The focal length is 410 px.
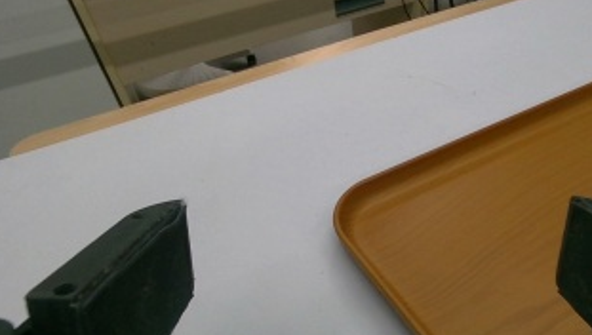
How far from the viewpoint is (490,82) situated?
0.329 metres

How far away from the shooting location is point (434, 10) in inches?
62.53

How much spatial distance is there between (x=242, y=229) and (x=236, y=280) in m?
0.038

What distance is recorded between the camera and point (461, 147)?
0.805 ft

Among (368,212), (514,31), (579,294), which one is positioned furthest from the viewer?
(514,31)

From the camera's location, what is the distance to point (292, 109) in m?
0.352

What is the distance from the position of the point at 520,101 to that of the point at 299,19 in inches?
49.27

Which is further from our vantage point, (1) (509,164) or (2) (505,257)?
(1) (509,164)

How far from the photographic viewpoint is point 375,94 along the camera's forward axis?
1.141 ft

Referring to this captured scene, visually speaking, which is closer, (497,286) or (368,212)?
(497,286)

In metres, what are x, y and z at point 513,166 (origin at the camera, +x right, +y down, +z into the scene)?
(0.127, -0.001, 0.232)

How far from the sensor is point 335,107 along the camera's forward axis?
0.341 metres

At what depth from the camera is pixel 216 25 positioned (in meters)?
1.360

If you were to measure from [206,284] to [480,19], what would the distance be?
0.422 metres

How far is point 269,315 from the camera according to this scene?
0.603ft

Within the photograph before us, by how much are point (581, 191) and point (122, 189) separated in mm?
283

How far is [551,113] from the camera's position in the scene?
26.5 cm

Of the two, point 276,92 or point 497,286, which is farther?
point 276,92

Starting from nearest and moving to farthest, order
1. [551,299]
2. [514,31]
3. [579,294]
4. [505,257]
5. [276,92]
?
[579,294] < [551,299] < [505,257] < [276,92] < [514,31]

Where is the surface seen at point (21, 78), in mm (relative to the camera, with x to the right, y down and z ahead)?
(-734, -236, 1190)

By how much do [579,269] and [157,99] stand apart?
440 mm

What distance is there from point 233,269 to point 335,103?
0.597 feet

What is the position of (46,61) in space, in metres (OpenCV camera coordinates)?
(-0.673, -0.284, 1.197)
